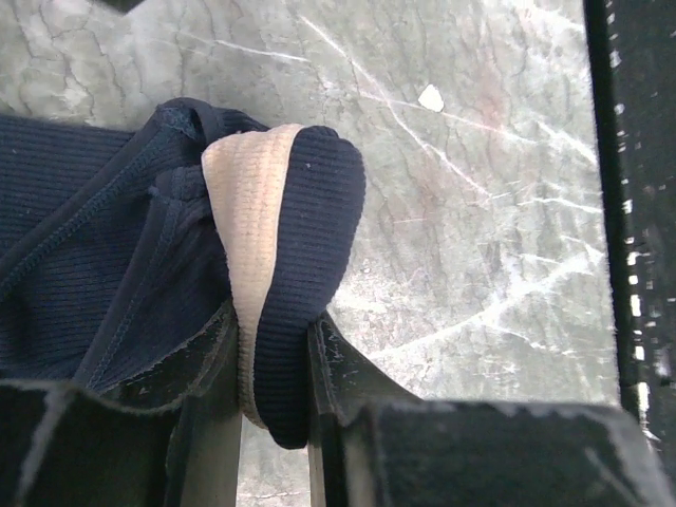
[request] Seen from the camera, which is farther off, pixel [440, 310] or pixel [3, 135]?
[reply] Pixel [440, 310], I'd say.
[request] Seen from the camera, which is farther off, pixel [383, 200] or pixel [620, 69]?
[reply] Pixel [620, 69], I'd say.
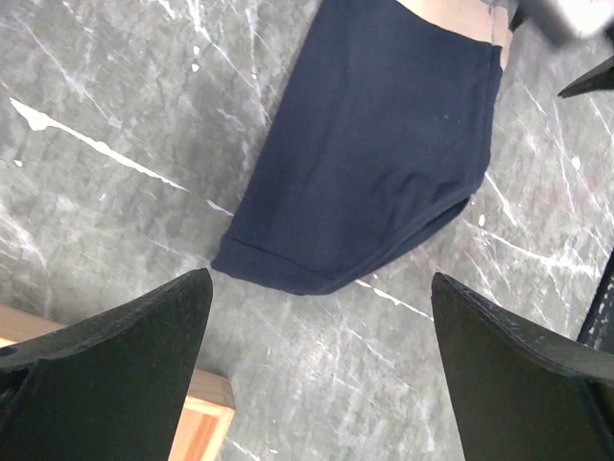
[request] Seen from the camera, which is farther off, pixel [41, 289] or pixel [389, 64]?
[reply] Pixel [389, 64], I'd say.
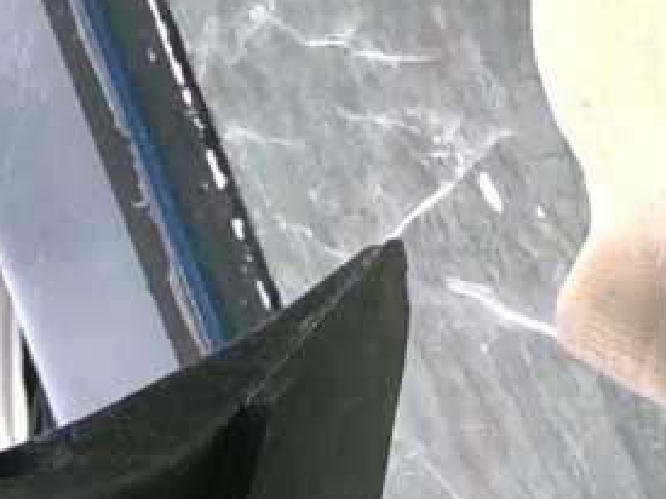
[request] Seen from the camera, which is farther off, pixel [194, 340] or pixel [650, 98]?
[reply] Pixel [194, 340], I'd say.
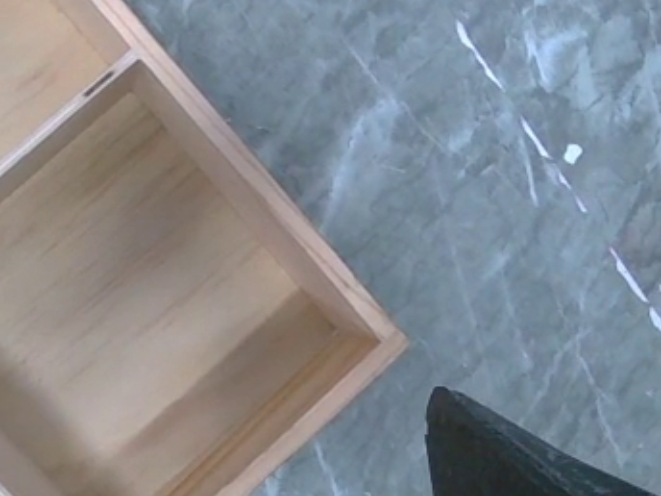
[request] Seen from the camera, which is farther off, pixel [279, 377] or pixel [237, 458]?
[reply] Pixel [279, 377], I'd say.
